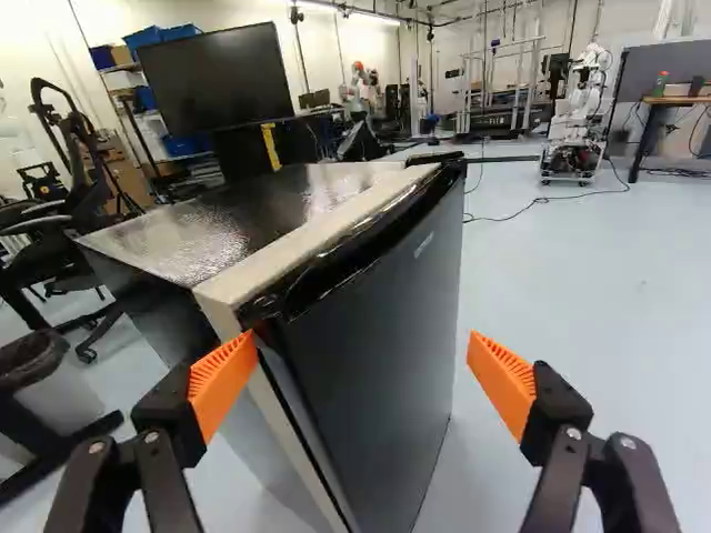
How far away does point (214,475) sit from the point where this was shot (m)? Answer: 0.80
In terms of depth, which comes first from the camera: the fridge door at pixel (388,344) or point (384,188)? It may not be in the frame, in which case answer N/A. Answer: fridge door at pixel (388,344)
